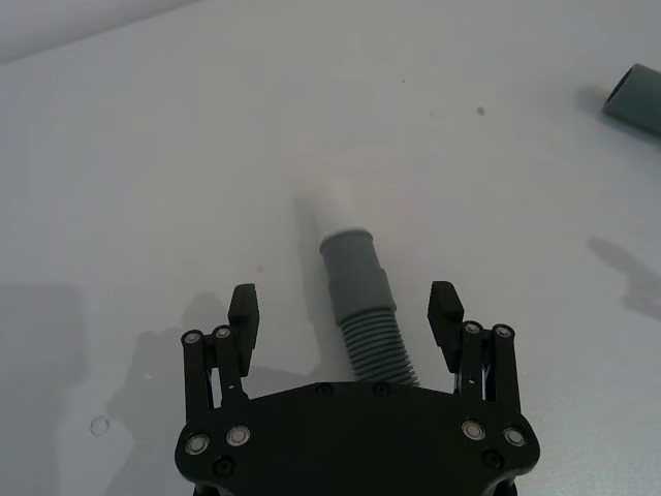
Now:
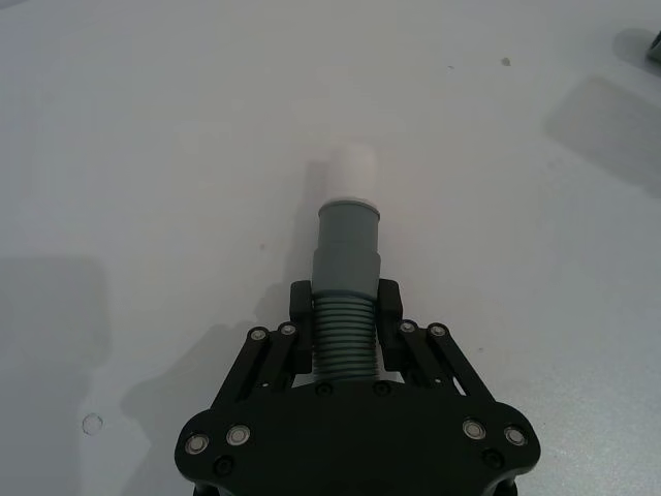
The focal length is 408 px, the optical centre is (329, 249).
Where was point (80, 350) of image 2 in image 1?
[90, 359]
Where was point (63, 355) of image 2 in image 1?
[75, 363]
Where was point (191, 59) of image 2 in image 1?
[201, 101]
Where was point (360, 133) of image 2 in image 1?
[350, 171]
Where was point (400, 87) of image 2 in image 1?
[386, 131]
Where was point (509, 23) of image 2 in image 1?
[484, 77]
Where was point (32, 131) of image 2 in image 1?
[56, 162]
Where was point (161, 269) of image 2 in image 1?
[167, 287]
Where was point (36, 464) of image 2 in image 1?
[46, 462]
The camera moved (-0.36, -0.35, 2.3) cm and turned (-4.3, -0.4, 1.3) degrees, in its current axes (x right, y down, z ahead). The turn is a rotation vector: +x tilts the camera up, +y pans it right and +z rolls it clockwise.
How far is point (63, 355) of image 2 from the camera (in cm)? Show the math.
Same point in image 1: (75, 363)
Lens distortion: small
With the camera's turn undone = (75, 363) rotated by (4.3, 0.4, -1.3) degrees = (86, 336)
Disparity in x = 86 - 63 = 23 px
Pixels from centre = 86 - 329 = -243 px
Depth = (focal length * move right - pixels from centre * move ahead) / disparity = (408 * (-0.36) - (-243) * 2.3) / 23 = (-146.88 - (-558.9)) / 23 = 412.02 / 23 = 17.9 cm
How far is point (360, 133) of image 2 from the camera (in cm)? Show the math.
Same point in image 1: (350, 171)
Lens distortion: small
With the camera's turn undone = (350, 171) rotated by (4.3, 0.4, -1.3) degrees = (351, 138)
Disparity in x = 351 - 360 = -9 px, too small to triangulate
Depth ≈ 22.0 cm
